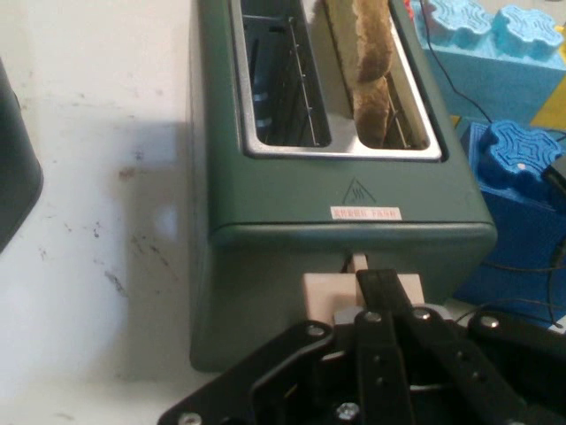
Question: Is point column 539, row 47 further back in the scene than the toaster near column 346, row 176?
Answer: yes

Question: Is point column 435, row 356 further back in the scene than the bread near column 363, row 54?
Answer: no

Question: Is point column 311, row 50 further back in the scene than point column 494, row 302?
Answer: no

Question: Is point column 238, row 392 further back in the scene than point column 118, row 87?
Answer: no

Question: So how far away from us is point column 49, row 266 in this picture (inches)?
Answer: about 14.0 inches

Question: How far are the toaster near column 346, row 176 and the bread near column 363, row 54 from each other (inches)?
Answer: about 2.1 inches

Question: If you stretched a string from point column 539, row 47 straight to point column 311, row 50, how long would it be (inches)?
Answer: about 39.4 inches

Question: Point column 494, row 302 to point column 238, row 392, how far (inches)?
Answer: about 41.8 inches

